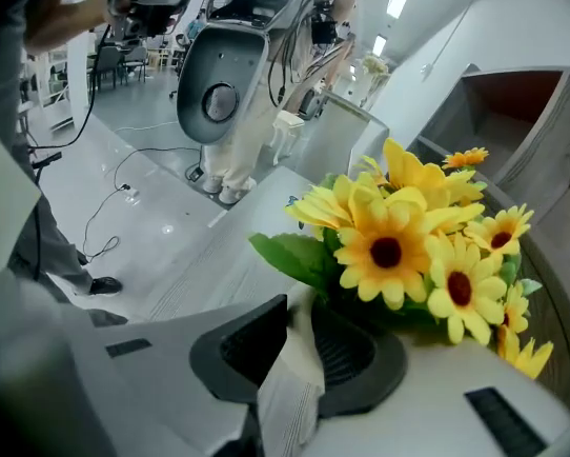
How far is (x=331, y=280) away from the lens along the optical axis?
97mm

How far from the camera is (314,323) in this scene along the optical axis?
0.094 meters

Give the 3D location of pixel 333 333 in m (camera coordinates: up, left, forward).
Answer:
(-0.057, -0.025, 0.075)

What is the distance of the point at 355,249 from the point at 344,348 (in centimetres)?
5.2

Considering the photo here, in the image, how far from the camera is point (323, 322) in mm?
85

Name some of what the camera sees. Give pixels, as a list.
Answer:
- pale ribbed wrap (286, 388)

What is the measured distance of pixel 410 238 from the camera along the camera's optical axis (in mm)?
69

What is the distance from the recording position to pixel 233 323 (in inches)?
2.71

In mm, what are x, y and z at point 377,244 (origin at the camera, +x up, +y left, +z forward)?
(-10, -52, 81)

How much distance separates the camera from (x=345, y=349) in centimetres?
6.4

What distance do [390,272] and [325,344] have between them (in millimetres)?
57

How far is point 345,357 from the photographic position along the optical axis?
0.062 m

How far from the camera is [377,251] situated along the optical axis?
80 millimetres
